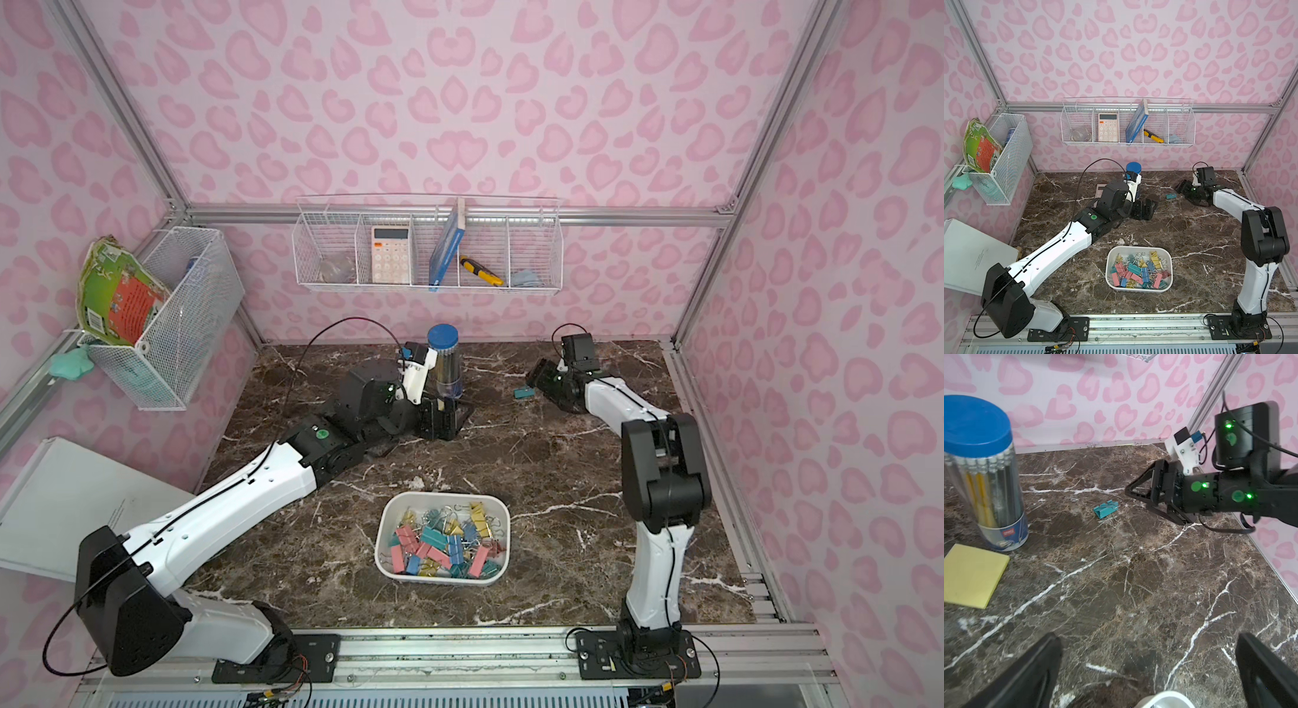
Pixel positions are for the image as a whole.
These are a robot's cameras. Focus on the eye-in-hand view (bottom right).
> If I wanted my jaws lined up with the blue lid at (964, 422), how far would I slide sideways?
17.0 cm left
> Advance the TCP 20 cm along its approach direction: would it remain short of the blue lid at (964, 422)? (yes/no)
No
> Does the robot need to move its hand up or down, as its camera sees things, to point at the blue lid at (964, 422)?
Up
